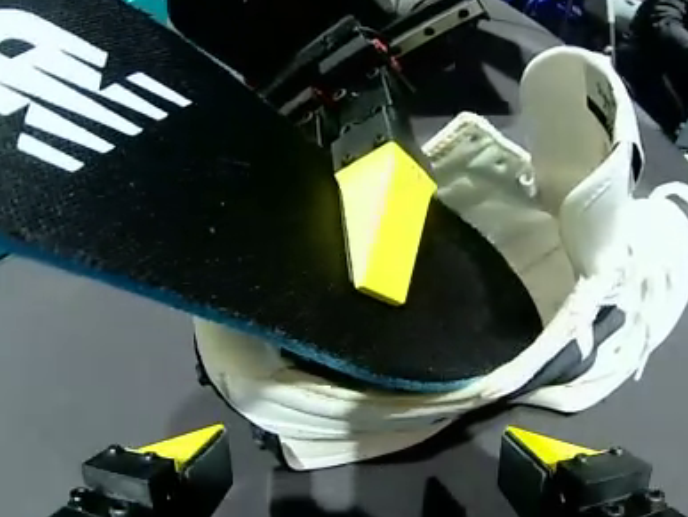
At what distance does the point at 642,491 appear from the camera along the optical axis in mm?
50

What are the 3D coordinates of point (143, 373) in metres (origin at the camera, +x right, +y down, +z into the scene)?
(-0.130, 0.069, 0.207)

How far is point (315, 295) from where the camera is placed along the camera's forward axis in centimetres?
8.1

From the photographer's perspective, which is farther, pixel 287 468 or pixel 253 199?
pixel 287 468

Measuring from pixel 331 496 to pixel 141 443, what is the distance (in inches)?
4.67

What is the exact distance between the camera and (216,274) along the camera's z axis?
0.217ft

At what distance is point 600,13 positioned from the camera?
1.29m

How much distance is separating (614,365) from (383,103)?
0.574 ft

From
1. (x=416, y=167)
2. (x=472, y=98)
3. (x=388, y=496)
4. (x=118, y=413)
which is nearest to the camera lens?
(x=416, y=167)

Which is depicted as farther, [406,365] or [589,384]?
[589,384]

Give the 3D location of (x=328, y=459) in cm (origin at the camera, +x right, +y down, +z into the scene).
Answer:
(-0.9, 9.5, 16.2)

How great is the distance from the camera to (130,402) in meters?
0.20

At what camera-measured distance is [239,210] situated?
0.248 feet

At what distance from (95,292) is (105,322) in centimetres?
3.4

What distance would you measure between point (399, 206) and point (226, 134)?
0.154 ft

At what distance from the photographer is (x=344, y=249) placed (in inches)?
3.70

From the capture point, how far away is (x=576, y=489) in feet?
0.18

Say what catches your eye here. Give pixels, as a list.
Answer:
- shoe [573,283]
